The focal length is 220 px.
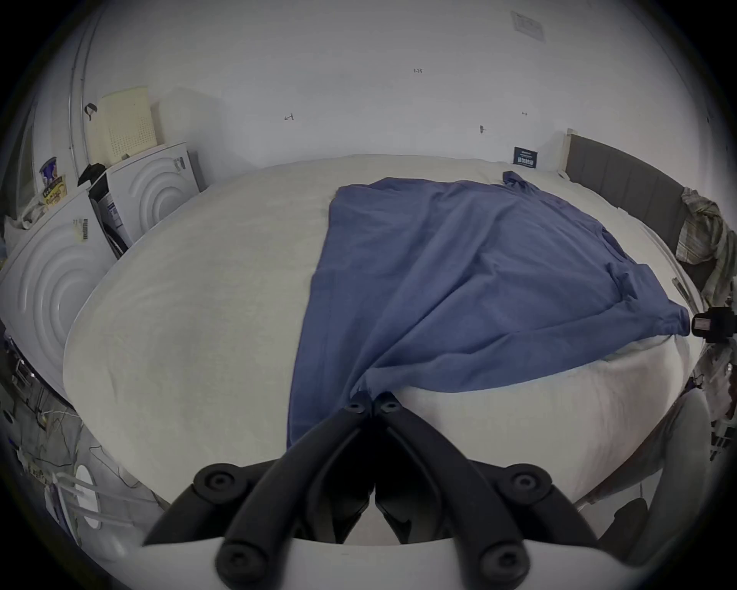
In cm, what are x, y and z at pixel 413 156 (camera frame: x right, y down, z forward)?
(19.2, -60.1, 81.4)

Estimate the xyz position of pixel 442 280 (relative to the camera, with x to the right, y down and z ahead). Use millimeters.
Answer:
(70, -14, 201)

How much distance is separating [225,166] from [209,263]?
3.724ft

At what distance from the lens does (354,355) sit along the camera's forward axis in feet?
0.51

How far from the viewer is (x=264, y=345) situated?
0.559 feet

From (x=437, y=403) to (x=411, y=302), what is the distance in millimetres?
86

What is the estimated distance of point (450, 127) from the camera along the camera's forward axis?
83.4cm

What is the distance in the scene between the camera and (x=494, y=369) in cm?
14.3

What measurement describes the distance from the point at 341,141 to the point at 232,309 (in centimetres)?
105.2

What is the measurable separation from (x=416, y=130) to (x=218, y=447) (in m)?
1.24

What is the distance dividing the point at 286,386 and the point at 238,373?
0.153ft

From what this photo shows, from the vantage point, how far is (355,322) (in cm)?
17.9

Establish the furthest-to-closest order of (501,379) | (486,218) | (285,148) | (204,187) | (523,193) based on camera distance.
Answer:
(204,187) → (285,148) → (523,193) → (486,218) → (501,379)

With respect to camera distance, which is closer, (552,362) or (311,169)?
(552,362)

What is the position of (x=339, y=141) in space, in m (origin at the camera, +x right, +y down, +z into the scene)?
(-0.148, -0.767, 0.906)

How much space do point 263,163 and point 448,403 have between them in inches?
51.53

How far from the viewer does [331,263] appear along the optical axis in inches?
9.41

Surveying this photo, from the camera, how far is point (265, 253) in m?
0.27

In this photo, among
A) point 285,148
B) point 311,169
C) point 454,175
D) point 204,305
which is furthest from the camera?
point 285,148

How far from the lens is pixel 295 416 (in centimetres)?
12.8

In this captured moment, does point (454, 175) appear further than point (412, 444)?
Yes

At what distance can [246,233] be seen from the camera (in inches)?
12.69

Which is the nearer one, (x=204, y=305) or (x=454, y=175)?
(x=204, y=305)
